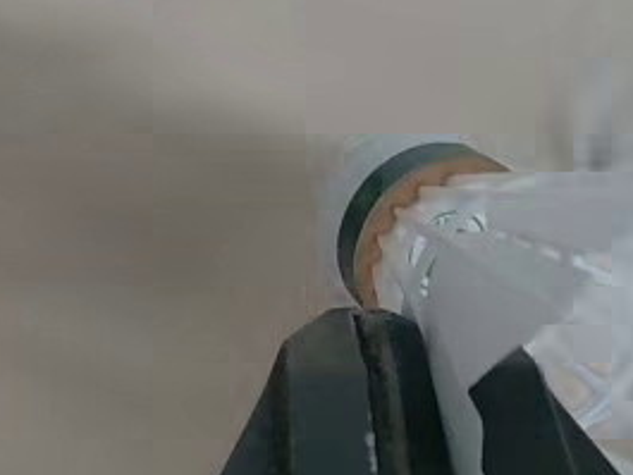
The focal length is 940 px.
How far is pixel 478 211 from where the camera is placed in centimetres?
10.6

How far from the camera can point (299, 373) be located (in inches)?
2.84

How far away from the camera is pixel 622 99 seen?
0.247 meters

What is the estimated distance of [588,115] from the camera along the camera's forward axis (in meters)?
0.242

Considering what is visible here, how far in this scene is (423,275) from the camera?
0.092 meters

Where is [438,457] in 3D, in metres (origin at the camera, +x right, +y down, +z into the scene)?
(0.009, 0.016, 0.068)

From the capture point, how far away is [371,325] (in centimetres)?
8.0

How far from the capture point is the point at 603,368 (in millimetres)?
129

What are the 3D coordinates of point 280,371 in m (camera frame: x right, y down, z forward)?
(-0.003, 0.011, 0.074)

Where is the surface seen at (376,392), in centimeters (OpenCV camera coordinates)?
(0.5, 1.2, 7.1)

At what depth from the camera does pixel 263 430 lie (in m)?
0.070

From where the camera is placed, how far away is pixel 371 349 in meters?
0.076
